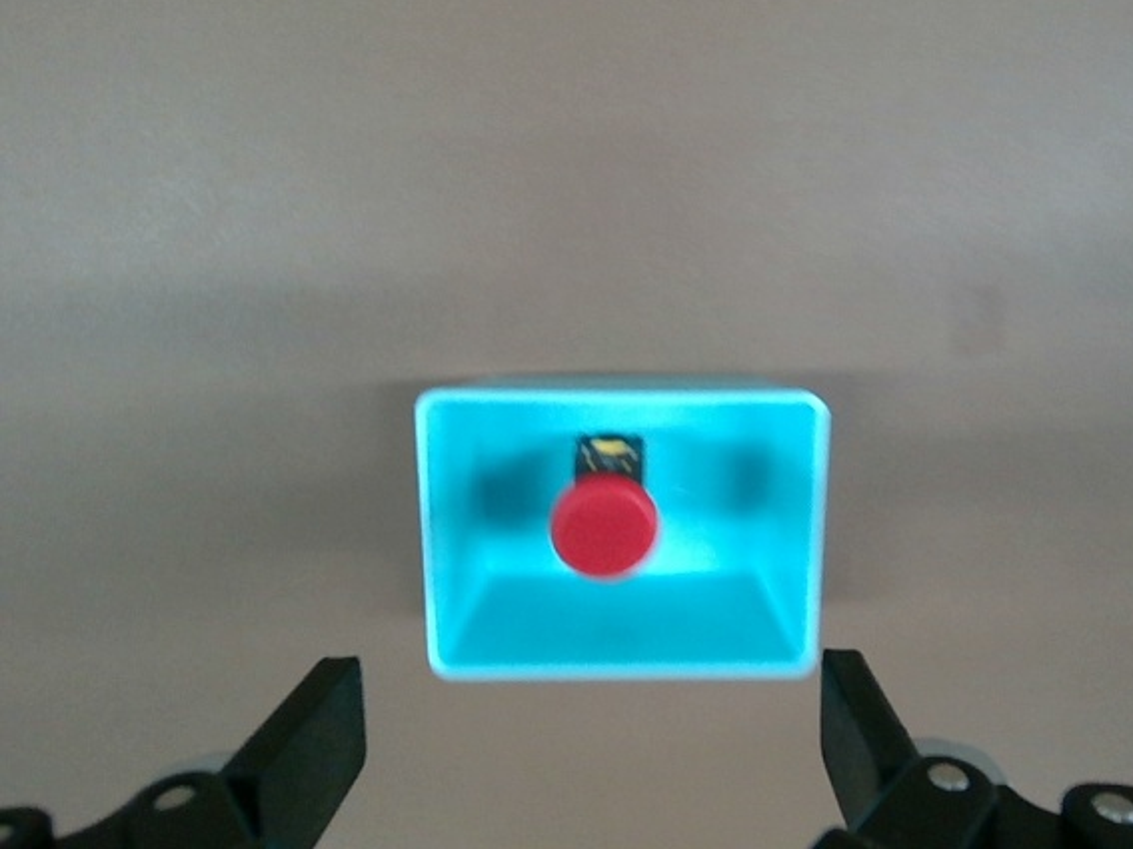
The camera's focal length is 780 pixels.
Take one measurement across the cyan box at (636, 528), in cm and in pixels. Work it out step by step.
True size ≈ 14.7 cm
Edges: (422, 528), (822, 528)
Apparent size = 822 − 422 = 400 px
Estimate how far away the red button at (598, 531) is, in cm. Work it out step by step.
True size ≈ 3.7 cm
Edges: (567, 563), (642, 488)
Apparent size = √((642 − 567)² + (563 − 488)²) = 106 px
Depth = focal length × true size / apparent size = 780 × 3.7 / 106 = 27.2 cm
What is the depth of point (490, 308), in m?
0.33
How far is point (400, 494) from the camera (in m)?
0.34
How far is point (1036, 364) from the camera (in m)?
0.34
